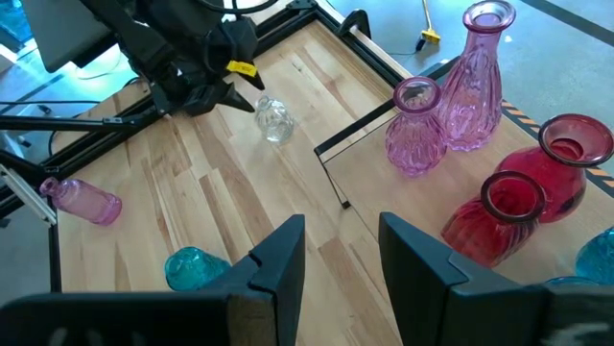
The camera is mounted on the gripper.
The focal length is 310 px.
right or left: where does the red vase near x=577, y=140 have to go to get to the tall pink vase near x=470, y=109?
Answer: Left
The round ribbed pink vase near x=416, y=147 is fixed in place; which horizontal direction should the red vase near x=577, y=140 be shifted to reach it?
Answer: Left
